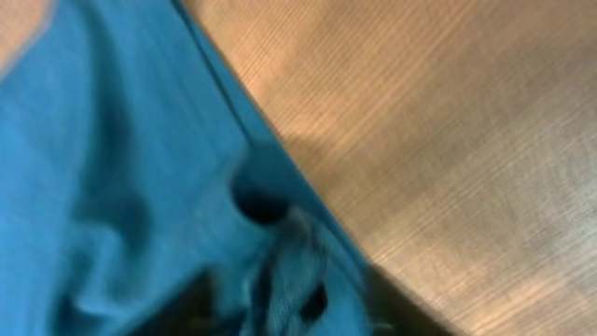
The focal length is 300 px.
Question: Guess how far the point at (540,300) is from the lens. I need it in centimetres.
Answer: 11.7cm.

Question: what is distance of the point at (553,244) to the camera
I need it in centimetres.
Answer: 11.6cm.

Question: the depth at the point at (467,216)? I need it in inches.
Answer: 4.9in.

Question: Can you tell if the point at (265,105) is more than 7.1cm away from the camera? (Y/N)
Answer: Y.

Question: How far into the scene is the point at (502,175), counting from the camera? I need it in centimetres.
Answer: 12.1cm.

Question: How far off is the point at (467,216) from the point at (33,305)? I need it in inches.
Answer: 10.9in.

